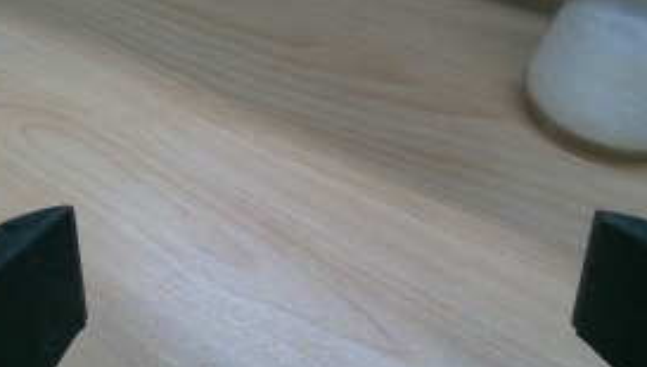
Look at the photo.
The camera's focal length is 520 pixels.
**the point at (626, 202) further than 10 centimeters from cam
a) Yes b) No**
a

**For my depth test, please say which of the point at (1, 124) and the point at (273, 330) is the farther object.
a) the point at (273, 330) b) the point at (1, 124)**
b

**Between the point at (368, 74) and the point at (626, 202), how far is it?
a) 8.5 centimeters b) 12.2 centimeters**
a

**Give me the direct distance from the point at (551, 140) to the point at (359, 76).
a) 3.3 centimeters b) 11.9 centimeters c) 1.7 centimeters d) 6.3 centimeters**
d

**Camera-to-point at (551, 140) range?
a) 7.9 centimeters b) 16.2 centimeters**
b

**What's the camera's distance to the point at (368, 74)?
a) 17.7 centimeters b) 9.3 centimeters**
a

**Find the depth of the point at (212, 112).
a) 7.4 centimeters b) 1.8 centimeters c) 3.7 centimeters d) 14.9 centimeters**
d

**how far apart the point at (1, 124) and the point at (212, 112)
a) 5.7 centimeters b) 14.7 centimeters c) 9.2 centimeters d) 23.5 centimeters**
a

